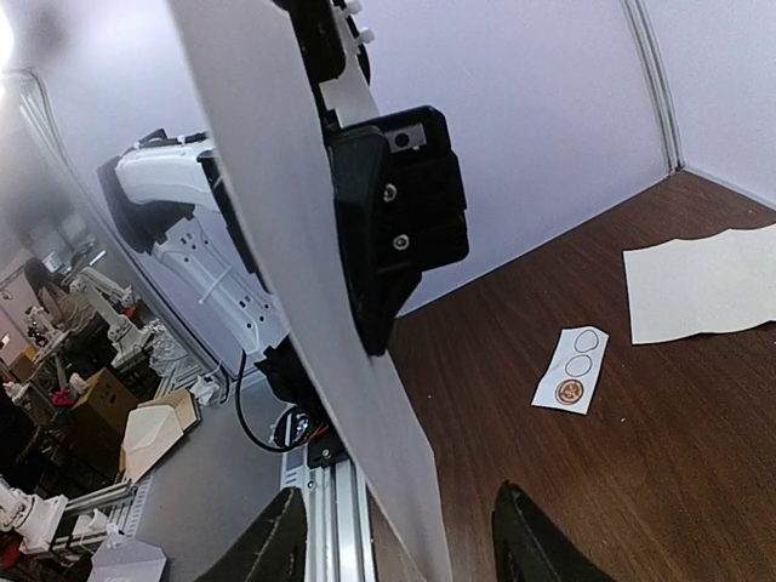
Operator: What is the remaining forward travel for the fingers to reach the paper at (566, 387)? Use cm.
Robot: around 28.0cm
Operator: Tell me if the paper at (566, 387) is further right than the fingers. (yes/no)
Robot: yes
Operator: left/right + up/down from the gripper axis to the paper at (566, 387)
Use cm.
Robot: right by 18.9cm / down by 18.2cm
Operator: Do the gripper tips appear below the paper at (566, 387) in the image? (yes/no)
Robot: yes
